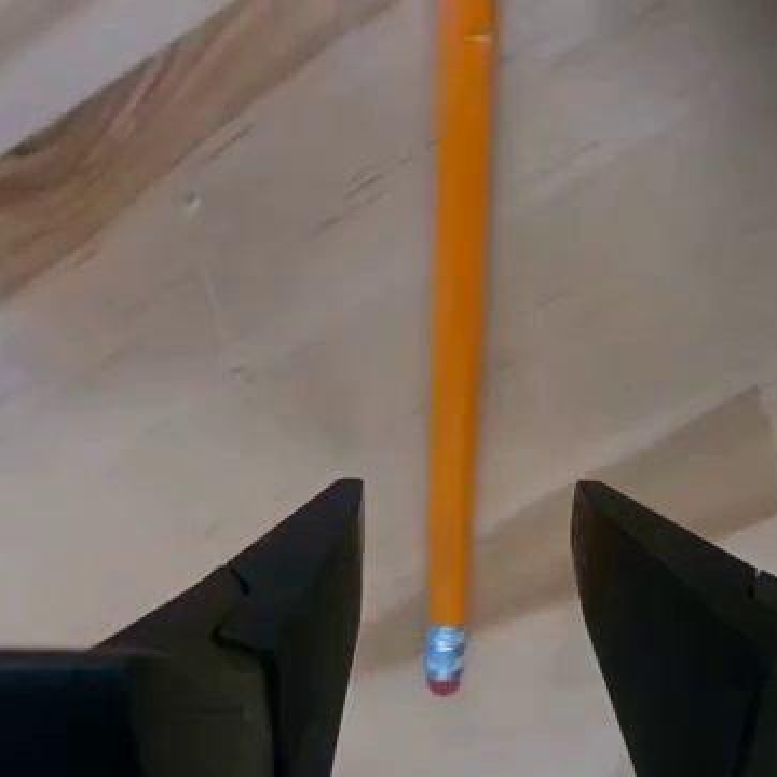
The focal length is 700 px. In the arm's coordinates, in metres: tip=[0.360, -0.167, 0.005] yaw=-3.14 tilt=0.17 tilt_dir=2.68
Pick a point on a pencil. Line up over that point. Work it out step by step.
Pencil: at (456, 324)
Going straight down, the gripper lands at: (460, 465)
Error right in the picture ≈ -0.002 m
Error up in the picture ≈ 0.027 m
Picture right, in the arm's axes = (cos(yaw), sin(yaw)) = (cos(-3.14), sin(-3.14)) = (-1.000, -0.002)
Picture up, in the arm's axes = (-sin(yaw), cos(yaw)) = (0.002, -1.000)
Move = error right · picture right + error up · picture up = -0.002 · (-1.000, -0.002) + 0.027 · (0.002, -1.000) = (0.002, -0.027) m
New position = tip + move = (0.360, -0.167) + (0.002, -0.027) = (0.362, -0.194) m
Length of the move = √(0.002² + (-0.027)²) = 0.027 m
Lined up already (within 0.02 m)? 0.027 ≥ 0.02, so no
